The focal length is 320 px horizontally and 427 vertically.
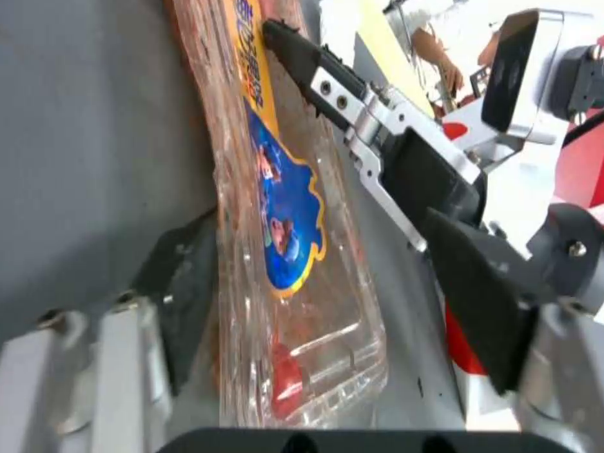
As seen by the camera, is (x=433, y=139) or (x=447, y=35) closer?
(x=433, y=139)

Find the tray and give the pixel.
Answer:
(283, 238)

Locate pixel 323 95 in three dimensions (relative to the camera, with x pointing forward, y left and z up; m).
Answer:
(0.165, -0.012, 0.052)

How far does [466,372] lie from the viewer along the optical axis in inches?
12.91

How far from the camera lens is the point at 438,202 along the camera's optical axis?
0.479 feet

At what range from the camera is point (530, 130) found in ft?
0.460

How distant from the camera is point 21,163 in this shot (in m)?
0.100

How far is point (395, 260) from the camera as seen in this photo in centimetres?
32.6

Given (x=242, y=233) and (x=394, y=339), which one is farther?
(x=394, y=339)

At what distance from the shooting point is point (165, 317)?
0.282ft

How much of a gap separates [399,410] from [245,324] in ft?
0.553

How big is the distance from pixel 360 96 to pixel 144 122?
0.342 ft

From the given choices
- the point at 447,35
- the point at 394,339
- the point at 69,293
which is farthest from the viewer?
the point at 447,35

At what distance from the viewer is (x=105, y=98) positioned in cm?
12.8

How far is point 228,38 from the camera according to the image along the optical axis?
0.509 feet

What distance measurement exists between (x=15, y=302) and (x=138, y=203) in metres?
0.047

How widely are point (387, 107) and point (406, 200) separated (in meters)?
0.036

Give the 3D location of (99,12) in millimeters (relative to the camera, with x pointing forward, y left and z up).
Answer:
(137, 89, 71)
